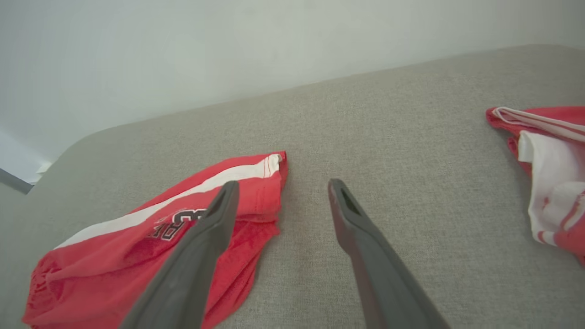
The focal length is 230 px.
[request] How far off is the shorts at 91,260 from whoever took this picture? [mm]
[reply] 206 millimetres
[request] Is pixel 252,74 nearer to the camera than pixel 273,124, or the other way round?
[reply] Pixel 273,124
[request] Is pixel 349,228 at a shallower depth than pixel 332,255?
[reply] Yes
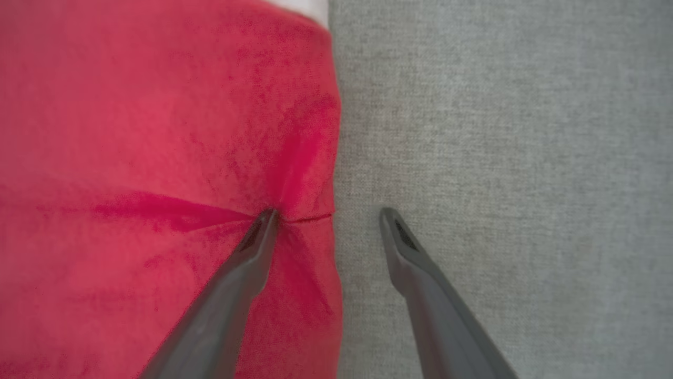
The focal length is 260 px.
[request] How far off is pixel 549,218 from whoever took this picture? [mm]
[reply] 97 millimetres
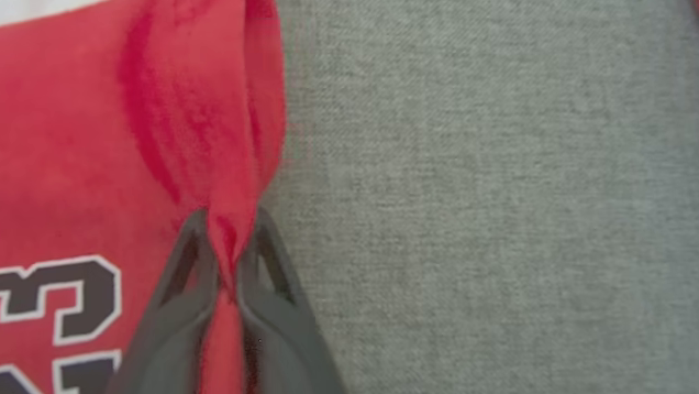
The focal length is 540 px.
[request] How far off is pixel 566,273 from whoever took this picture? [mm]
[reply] 128 millimetres
